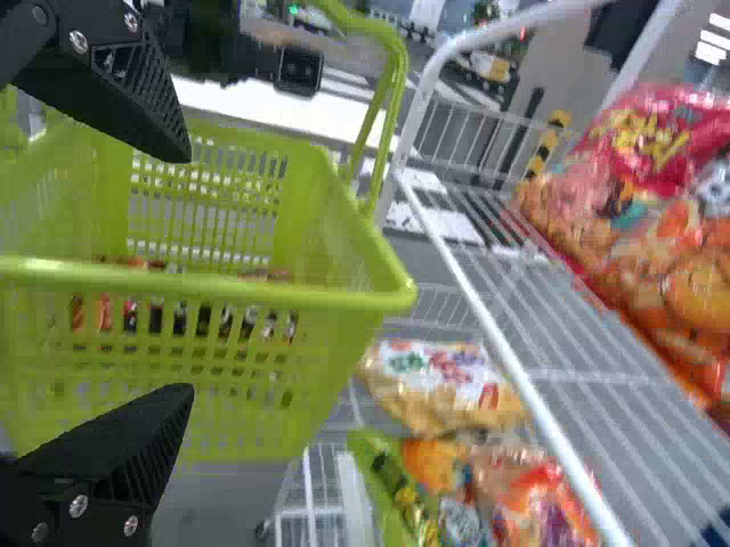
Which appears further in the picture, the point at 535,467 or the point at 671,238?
the point at 535,467

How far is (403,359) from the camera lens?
0.579 metres

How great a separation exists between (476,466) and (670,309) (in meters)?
0.238

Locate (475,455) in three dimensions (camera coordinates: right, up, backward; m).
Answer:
(0.109, -0.193, -0.466)

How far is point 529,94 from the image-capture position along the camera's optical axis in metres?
3.235

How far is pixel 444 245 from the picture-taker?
420 millimetres

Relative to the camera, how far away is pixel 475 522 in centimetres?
44.7

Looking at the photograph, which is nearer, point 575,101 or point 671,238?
point 671,238

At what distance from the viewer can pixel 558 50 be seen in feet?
9.967

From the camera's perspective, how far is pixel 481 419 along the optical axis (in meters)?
0.552

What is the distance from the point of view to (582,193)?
48.8 centimetres

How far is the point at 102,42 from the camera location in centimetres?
10.6

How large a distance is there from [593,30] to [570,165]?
205.9cm

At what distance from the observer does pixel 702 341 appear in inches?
13.02

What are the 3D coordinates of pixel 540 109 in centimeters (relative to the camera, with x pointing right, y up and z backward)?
(117.5, 111.7, -309.3)

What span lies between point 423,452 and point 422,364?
11.8 centimetres

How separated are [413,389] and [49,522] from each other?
0.457 meters

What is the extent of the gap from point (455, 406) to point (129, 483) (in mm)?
451

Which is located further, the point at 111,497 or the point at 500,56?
the point at 500,56

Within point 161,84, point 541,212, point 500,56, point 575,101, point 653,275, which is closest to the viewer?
point 161,84

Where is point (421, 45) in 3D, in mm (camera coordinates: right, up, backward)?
(731, 3225, -6361)

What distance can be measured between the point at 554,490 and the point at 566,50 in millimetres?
3230

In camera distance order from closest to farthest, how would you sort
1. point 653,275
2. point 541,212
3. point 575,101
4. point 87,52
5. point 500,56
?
1. point 87,52
2. point 653,275
3. point 541,212
4. point 575,101
5. point 500,56
